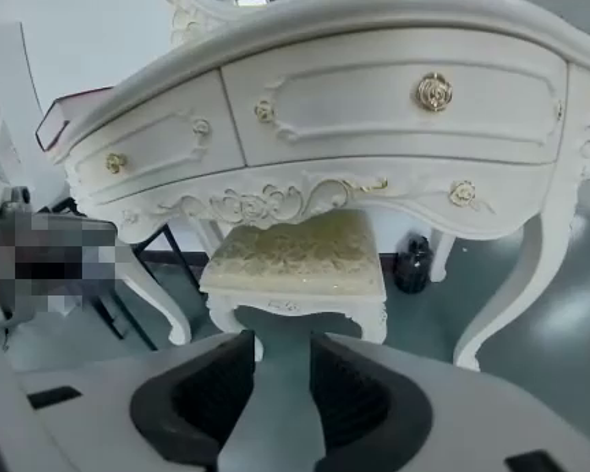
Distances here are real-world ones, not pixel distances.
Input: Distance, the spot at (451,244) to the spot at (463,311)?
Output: That's roughly 263mm.
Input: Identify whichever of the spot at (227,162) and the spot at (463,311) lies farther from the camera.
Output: Looks like the spot at (463,311).
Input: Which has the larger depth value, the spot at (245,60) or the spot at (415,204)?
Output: Looks like the spot at (415,204).
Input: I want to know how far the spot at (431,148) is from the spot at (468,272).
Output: About 846mm.
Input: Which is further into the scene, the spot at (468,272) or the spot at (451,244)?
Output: The spot at (468,272) is deeper.
